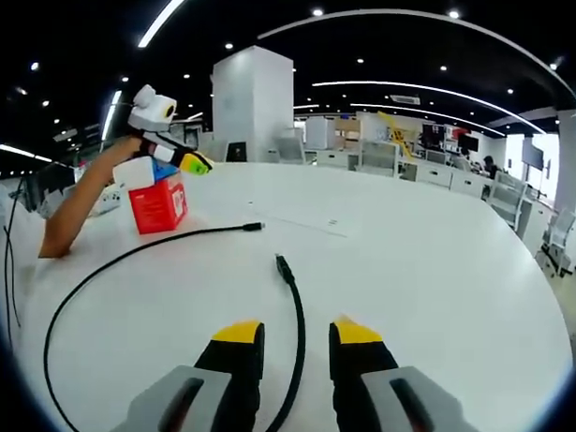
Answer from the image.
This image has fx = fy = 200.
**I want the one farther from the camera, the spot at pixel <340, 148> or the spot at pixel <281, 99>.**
the spot at pixel <281, 99>

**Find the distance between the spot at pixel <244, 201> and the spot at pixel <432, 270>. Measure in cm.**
40.1cm

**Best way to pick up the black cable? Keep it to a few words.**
Grip gently just behind the connector.

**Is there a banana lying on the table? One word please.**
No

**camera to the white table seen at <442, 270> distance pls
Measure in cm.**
19.6cm

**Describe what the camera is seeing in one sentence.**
A gripper with yellow-tipped fingers faces a white table with black cable ends and a red box on it, while an arm and a second gripper-like device are at the left in a large office.

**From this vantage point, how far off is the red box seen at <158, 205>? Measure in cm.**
30.2cm

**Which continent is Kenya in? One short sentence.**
Kenya is in Africa.

